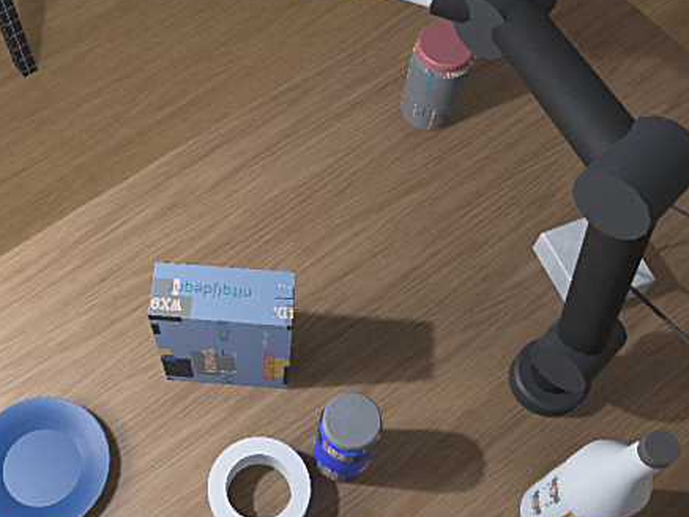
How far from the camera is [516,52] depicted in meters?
0.849

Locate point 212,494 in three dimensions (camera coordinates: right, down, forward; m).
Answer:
(-0.148, 0.264, 0.944)

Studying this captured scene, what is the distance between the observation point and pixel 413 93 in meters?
1.199

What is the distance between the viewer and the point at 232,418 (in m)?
1.035

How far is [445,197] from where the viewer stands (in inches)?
47.44

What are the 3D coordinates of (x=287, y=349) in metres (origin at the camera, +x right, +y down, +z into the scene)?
(-0.062, 0.099, 0.936)

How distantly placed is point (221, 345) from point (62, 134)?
5.106 ft

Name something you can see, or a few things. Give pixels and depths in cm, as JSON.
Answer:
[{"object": "jar", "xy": [435, 78], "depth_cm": 114.9}, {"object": "bottle", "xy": [596, 487], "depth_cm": 82.7}]

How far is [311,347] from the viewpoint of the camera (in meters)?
1.087

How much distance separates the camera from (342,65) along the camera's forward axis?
129.5cm

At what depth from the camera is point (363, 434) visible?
34.95 inches

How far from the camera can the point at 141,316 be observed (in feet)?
3.562
